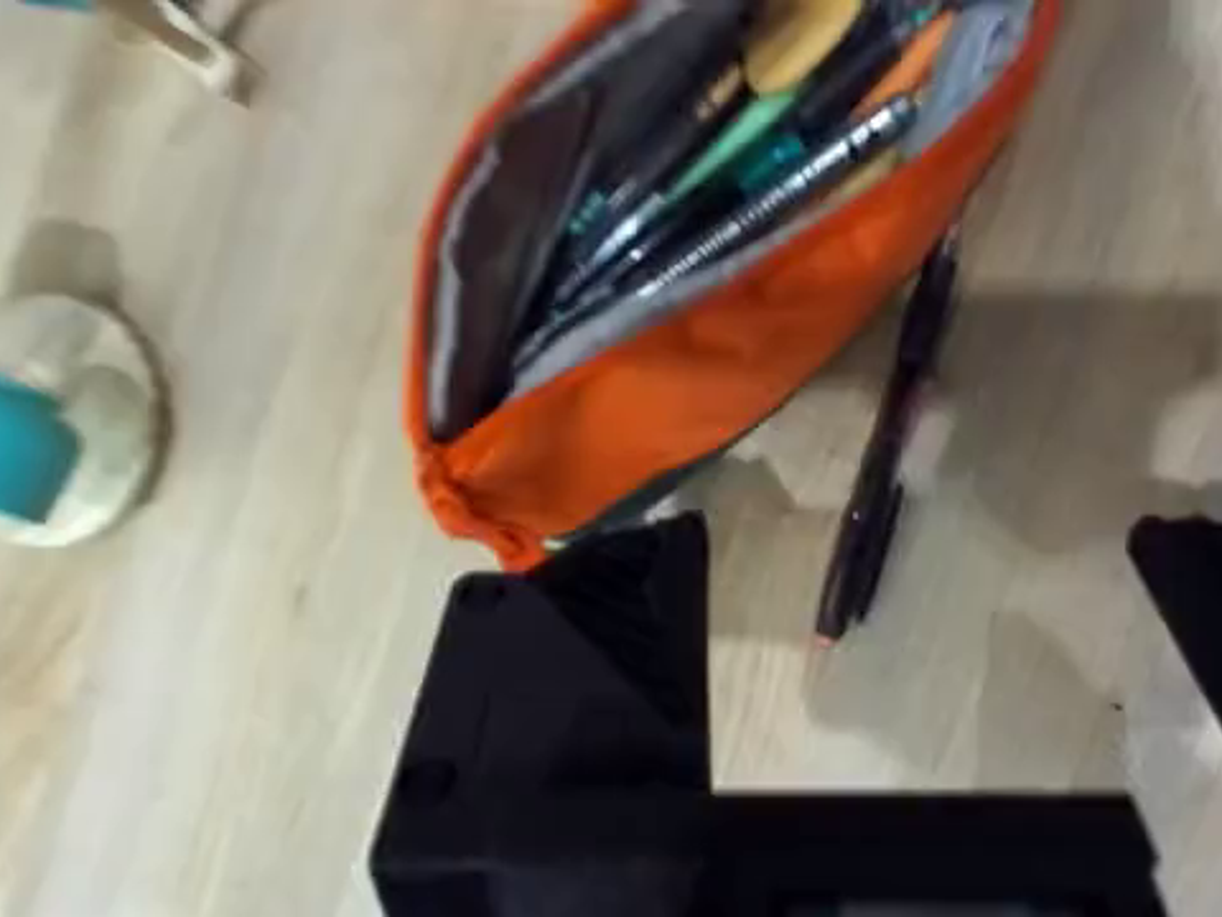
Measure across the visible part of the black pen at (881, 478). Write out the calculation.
Physical size ≈ 13.9 cm
Opposite edges: (834, 642), (955, 227)
Apparent size = sqrt((955 - 834)^2 + (642 - 227)^2) = 432 px
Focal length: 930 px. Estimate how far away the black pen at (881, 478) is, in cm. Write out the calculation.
Distance from the camera = focal length * physical size / apparent size = 930 * 13.9 / 432 = 29.9 cm
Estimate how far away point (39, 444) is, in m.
0.299
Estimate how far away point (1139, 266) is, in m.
0.290
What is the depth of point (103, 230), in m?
0.371
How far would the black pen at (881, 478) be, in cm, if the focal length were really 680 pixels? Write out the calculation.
Distance from the camera = focal length * physical size / apparent size = 680 * 13.9 / 432 = 21.9 cm
